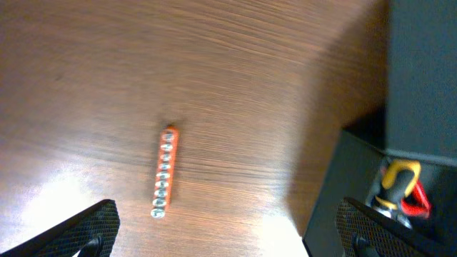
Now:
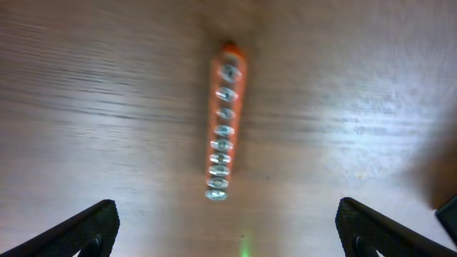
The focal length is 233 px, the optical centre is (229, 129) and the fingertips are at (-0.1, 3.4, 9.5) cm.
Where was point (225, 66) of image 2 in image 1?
[167, 135]
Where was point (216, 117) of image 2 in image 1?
[160, 159]
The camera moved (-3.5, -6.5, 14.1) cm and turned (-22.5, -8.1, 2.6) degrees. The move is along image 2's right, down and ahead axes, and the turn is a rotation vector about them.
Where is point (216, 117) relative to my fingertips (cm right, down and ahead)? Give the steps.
Match in image 1: (160, 159)
Lens distortion: small
With the camera's turn undone = (160, 159) rotated by (22.5, 8.1, -2.6) degrees = (193, 69)
Disparity in y = 69 - 117 = -48 px
Pixels from centre = 69 - 129 = -60 px
Depth = (focal length * move down - pixels from centre * move ahead) / disparity = (233 * (-6.5) - (-60) * 14.1) / (-48) = (-1514.5 - (-846)) / (-48) = -668.5 / (-48) = 13.9 cm
Right of the camera = (x - centre x) * depth / focal length = (216 - 229) * 13.9 / 233 = -0.8 cm
Down from the camera = (y - centre y) * depth / focal length = (117 - 129) * 13.9 / 233 = -0.7 cm
From the fingertips = (right, down, depth) - fingertips = (-0.8, -0.7, 13.9) - (-0.1, 3.4, 9.5) = (-0.7, -4.1, 4.4) cm
Between the fingers? no
